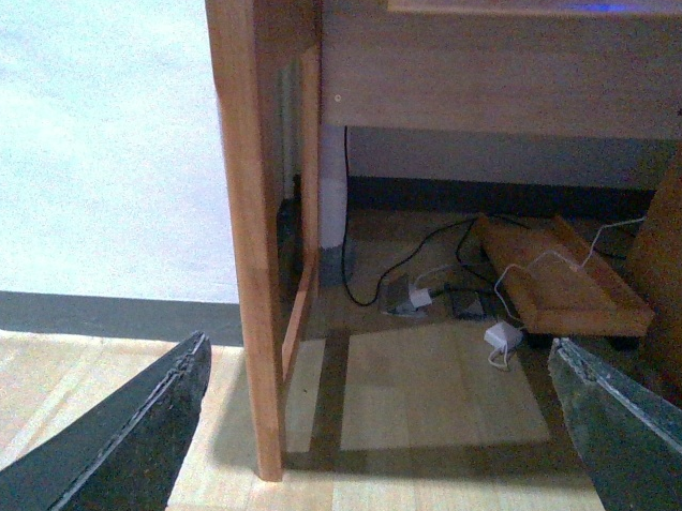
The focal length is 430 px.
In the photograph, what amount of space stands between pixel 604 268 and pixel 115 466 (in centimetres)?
105.0

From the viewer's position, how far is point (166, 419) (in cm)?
8.0

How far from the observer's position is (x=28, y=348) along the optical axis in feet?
2.837

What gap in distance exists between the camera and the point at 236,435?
704mm

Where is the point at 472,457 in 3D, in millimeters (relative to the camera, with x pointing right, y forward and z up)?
(210, 675, -324)

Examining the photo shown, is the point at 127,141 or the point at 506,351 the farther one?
the point at 506,351

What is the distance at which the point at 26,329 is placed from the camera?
88.7cm

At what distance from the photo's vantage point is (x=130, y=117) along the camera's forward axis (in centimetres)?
64.2

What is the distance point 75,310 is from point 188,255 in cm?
29.6

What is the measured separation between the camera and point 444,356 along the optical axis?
875mm

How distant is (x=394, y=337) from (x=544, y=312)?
302mm

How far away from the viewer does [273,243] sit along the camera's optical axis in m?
0.445

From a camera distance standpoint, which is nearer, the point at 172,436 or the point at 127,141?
the point at 172,436

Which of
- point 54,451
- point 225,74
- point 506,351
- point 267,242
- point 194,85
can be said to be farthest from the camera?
point 506,351

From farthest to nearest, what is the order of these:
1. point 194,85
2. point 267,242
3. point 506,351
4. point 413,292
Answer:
point 413,292
point 506,351
point 194,85
point 267,242

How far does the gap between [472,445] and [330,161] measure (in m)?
0.578

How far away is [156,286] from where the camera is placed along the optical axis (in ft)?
2.659

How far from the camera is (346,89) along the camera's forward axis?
0.749m

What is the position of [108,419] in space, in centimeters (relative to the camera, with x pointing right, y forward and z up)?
(-3.9, 7.0, -2.7)

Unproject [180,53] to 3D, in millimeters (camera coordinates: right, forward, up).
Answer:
(-224, 598, 283)

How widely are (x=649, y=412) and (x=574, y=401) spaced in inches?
0.71

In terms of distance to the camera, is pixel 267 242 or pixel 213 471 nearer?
pixel 267 242

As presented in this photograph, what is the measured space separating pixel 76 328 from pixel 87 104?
47.7 cm
